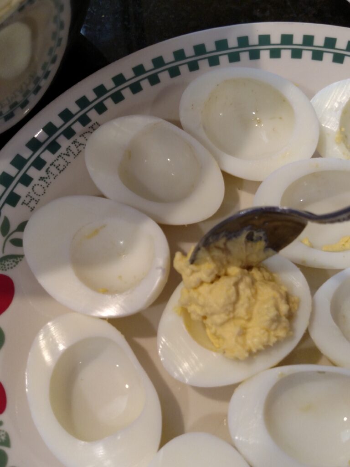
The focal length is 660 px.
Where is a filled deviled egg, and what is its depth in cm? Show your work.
Pixel: (231, 319)
Opposite edges: (158, 354), (306, 283)
Span in pixels = sqrt((306 - 158)^2 + (354 - 283)^2) = 164 px
Physical span ≈ 5.2 cm
Depth = focal length * physical span / span in pixels = 660 * 5.2 / 164 = 20.9 cm
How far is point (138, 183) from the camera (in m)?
0.247
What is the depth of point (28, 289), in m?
0.234
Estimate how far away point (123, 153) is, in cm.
24.0
